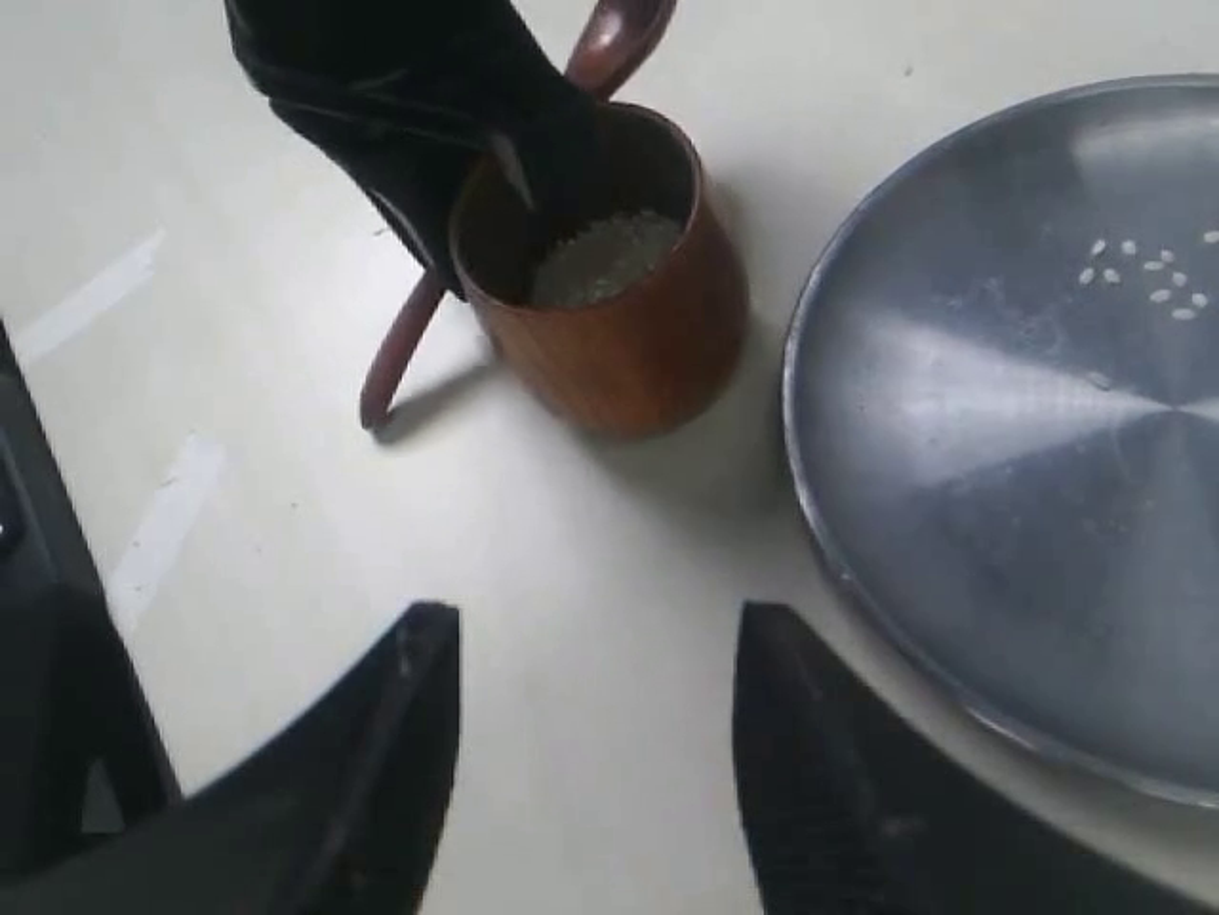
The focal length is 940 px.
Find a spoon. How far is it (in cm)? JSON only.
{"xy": [602, 52], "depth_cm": 24.4}
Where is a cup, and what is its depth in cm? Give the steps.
Position in the image: (633, 363)
Endpoints: (492, 338), (721, 225)
Span in pixels = √((721 − 492)² + (338 − 225)²) = 255 px
Real span ≈ 6.4 cm
Depth = focal length × real span ÷ span in pixels = 940 × 6.4 ÷ 255 = 23.6 cm
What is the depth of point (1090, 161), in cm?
28.3
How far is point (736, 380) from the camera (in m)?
0.287
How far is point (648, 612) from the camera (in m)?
0.263
